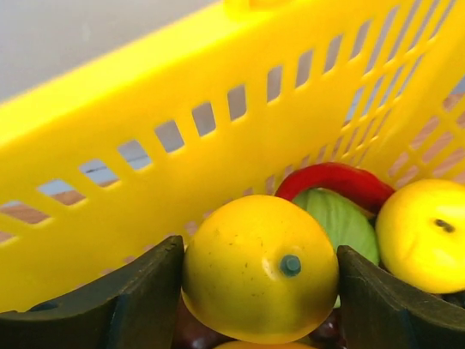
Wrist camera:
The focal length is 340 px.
The estimated width of the yellow oval fruit seen at [260, 264] is 5.9 cm.
In camera coordinates, the yellow oval fruit seen at [260, 264] has a depth of 11.4 cm.
